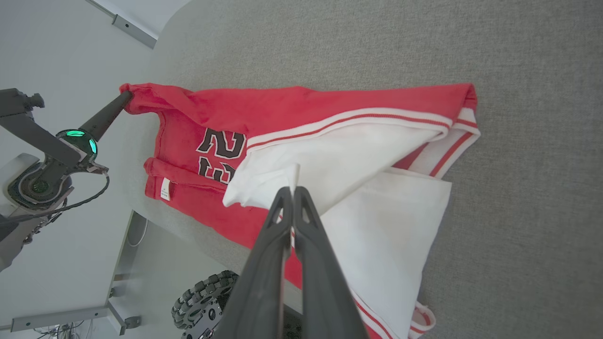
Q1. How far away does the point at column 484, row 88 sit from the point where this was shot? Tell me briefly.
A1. 0.149 metres or so.

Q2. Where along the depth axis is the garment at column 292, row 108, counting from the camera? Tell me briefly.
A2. 0.215 metres from the camera.

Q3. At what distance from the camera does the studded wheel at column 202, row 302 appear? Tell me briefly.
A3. 0.500 metres or so.

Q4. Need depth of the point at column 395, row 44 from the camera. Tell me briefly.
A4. Close to 0.189 metres.

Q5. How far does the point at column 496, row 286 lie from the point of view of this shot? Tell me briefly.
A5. 0.134 metres.

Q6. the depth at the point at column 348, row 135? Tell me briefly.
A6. Maybe 0.164 metres.

